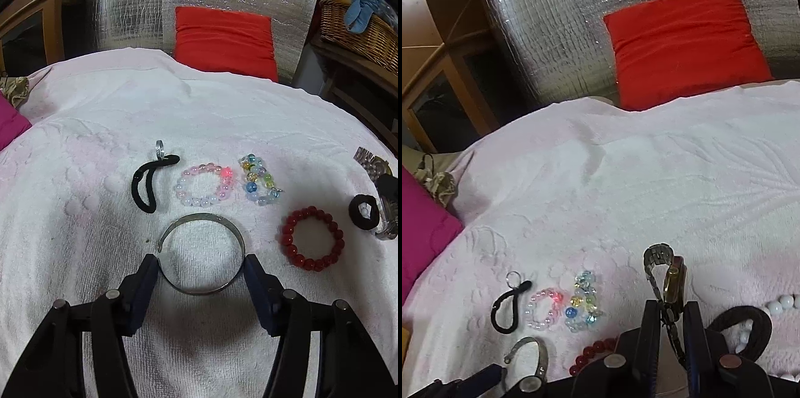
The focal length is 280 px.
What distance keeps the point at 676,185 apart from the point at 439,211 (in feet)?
1.757

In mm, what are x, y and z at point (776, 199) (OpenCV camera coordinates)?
(152, -4, 206)

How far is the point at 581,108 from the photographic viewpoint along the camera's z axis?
0.588 meters

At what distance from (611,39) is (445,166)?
2.207 feet

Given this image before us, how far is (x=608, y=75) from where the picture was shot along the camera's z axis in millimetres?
911

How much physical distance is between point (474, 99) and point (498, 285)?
75.3 cm

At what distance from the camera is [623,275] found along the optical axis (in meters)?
0.224

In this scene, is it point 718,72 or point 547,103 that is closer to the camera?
point 718,72

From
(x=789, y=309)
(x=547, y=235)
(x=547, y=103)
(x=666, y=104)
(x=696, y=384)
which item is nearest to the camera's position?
(x=696, y=384)

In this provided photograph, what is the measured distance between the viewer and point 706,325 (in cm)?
15.6

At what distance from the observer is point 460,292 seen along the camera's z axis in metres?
0.343

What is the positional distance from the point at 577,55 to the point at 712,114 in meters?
0.669

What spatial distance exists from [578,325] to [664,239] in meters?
0.105

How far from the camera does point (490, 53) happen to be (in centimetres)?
87.2

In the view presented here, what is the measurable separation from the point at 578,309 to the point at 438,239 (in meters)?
0.453

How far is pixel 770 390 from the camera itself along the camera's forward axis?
4.7 cm

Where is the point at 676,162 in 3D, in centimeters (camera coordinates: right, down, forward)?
(9.1, -4.6, 32.7)

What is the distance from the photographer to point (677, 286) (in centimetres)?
11.7

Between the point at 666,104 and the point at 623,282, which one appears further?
the point at 666,104

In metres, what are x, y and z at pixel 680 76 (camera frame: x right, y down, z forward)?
(0.178, -0.307, 0.610)

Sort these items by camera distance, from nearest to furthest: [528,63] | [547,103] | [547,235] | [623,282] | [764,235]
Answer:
[764,235], [623,282], [547,235], [528,63], [547,103]

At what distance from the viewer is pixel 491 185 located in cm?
60.2

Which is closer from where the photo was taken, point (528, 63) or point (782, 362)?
point (782, 362)
